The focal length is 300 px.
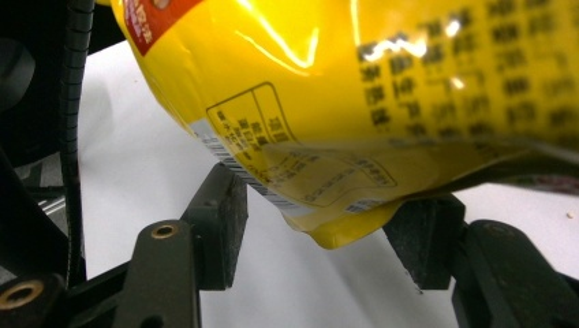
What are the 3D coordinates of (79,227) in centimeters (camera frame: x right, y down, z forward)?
(-14.0, 4.3, 19.7)

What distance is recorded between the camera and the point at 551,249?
128mm

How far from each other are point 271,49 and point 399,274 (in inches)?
4.83

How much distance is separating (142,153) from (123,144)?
0.076 feet

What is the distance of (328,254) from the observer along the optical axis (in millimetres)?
144

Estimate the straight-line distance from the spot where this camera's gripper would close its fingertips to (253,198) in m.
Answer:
0.068

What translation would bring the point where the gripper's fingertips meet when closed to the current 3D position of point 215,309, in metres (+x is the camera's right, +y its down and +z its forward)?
(-0.043, 0.062, 0.026)

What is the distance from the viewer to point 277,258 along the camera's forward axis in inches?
5.82

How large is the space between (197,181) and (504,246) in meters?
0.163

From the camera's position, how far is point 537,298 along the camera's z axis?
0.051m

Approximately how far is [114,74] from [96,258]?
0.195m

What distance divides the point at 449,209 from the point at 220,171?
0.207ft

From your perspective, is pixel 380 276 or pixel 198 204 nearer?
pixel 198 204

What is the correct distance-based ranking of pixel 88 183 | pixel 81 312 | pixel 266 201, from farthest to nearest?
pixel 88 183
pixel 266 201
pixel 81 312

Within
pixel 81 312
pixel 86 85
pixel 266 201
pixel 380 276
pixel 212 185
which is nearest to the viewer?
pixel 81 312

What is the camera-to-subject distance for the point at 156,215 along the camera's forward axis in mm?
178

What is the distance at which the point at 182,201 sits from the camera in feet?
0.592

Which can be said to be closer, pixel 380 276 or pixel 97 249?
pixel 380 276

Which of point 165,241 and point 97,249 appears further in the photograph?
point 97,249

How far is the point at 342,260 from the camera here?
141 mm

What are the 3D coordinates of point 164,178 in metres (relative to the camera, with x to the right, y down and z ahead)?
(-0.082, 0.010, 0.194)

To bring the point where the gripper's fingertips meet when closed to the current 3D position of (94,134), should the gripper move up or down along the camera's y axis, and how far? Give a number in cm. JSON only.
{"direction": "up", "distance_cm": 3.0}

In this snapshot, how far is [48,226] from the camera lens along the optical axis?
32.2 cm

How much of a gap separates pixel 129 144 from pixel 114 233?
74 millimetres

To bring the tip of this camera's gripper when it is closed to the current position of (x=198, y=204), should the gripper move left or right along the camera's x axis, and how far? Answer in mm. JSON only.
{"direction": "left", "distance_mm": 31}

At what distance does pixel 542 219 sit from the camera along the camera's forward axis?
0.136 meters

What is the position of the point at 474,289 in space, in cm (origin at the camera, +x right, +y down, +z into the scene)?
(4.1, 2.8, 6.5)
